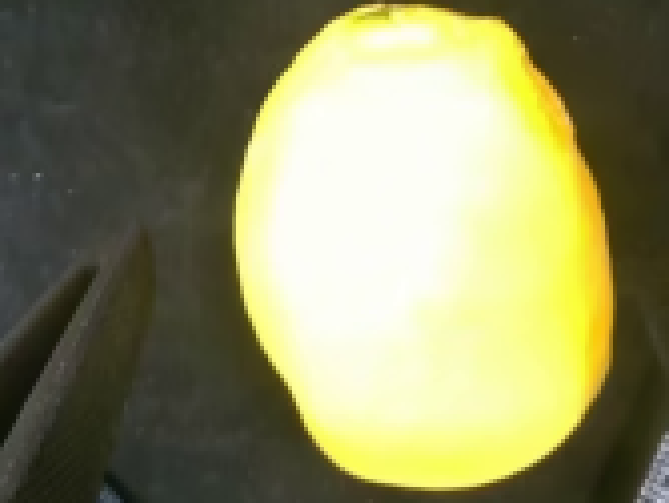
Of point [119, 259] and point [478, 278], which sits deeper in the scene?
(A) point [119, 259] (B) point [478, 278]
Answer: (A) point [119, 259]
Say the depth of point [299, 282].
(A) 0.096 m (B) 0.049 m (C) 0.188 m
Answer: (A) 0.096 m
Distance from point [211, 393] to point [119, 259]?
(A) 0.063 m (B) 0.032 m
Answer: (A) 0.063 m
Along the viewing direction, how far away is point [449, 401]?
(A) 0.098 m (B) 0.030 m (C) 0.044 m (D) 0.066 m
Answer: (A) 0.098 m
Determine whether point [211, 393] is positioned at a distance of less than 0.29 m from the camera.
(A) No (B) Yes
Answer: (B) Yes
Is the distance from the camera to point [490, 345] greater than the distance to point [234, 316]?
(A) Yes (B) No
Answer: (B) No
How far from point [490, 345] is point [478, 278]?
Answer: 0.010 m
